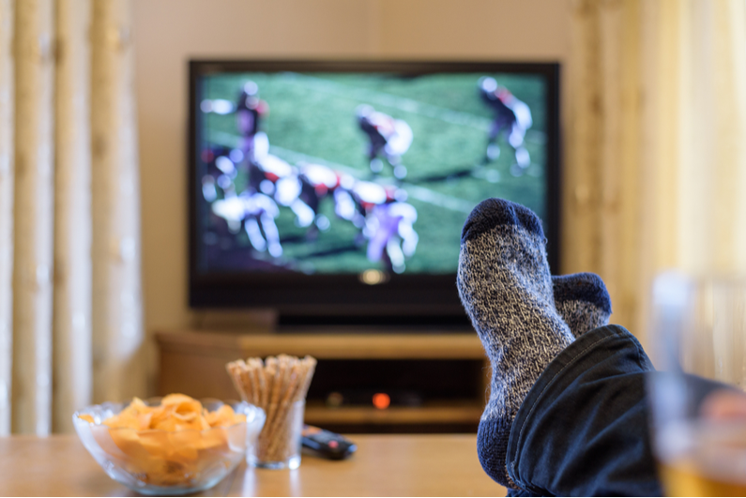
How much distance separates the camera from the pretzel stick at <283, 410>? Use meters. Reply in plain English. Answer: The pretzel stick at <283, 410> is at a depth of 0.977 meters.
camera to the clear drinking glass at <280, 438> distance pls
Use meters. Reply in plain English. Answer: From the lens, the clear drinking glass at <280, 438> is about 0.960 meters away.
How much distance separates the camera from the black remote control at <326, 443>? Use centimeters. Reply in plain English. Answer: In this image, the depth of the black remote control at <326, 443> is roughly 99.2 centimeters.
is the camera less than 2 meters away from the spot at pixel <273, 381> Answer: Yes
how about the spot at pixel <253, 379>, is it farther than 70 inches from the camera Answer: No
